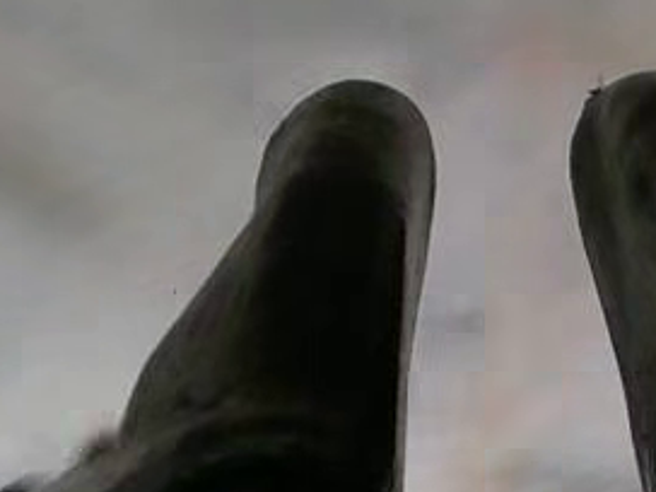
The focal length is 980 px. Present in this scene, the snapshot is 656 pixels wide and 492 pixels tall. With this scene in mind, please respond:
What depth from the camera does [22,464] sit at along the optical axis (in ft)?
2.238

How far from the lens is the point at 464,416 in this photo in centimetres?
69.9

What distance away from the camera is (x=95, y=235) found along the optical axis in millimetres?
677

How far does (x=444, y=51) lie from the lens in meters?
0.653

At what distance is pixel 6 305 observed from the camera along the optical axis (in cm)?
68.2

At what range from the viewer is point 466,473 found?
2.361 ft

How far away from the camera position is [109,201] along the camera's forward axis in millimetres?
676
